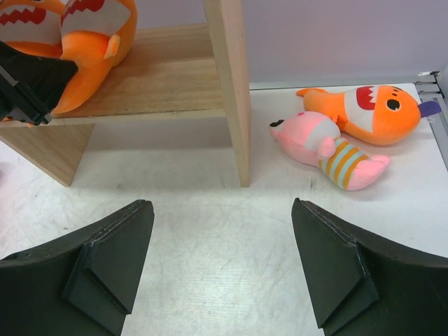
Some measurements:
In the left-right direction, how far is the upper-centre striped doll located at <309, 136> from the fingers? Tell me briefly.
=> Roughly 148 mm right.
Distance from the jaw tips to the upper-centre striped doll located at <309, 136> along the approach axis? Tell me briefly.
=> About 255 mm, forward only.
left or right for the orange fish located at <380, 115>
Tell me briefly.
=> right
